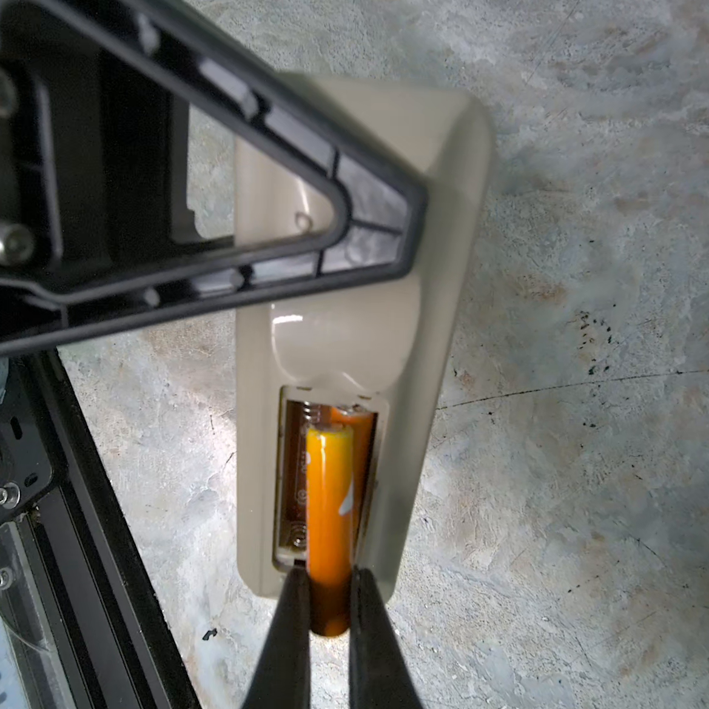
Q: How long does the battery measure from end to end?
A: 43 millimeters.
